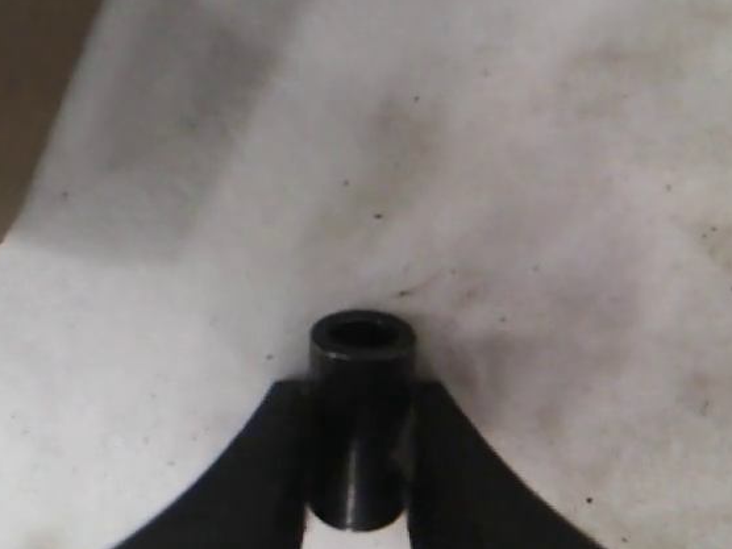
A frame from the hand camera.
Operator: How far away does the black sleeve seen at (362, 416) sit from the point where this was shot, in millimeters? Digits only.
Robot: 105
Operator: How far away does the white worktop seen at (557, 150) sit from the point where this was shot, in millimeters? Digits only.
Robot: 103
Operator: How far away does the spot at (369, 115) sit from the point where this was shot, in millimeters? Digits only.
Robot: 102
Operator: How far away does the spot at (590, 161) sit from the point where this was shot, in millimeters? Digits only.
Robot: 103
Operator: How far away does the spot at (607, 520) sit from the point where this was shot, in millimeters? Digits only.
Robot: 130
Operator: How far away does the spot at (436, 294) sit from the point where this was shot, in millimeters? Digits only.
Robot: 113
